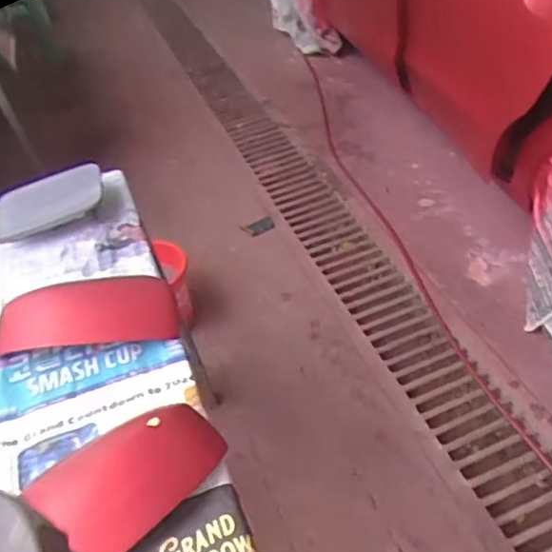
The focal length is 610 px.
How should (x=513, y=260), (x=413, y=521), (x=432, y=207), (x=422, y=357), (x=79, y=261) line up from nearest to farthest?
1. (x=79, y=261)
2. (x=413, y=521)
3. (x=422, y=357)
4. (x=513, y=260)
5. (x=432, y=207)

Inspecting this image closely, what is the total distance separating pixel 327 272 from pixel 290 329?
1.053 ft

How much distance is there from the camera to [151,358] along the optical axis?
2.667 feet

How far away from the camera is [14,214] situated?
1049mm

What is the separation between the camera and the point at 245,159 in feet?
8.678

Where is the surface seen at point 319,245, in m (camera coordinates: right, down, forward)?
(0.153, -0.109, 2.141)

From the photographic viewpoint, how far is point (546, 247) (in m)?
1.537

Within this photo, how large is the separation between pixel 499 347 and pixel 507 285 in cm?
27.4

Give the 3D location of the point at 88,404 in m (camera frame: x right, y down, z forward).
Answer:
(-0.232, 0.159, 0.760)

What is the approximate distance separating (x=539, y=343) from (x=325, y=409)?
62.0 centimetres

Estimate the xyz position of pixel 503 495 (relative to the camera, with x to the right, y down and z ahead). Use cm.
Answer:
(51.2, 49.3, 135.4)

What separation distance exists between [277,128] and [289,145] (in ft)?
0.663

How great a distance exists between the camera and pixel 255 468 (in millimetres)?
1472

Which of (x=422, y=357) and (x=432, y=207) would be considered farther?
(x=432, y=207)

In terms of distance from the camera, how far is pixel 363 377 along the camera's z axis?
1628 millimetres

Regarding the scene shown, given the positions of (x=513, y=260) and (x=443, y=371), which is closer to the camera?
(x=443, y=371)

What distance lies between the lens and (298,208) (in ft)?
7.605

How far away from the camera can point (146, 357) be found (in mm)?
814

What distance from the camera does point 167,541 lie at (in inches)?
23.96

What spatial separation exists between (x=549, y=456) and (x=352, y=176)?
1.389 metres

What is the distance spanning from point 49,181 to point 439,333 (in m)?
1.156

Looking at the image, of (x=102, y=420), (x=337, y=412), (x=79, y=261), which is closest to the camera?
(x=102, y=420)

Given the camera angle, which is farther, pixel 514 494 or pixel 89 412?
pixel 514 494
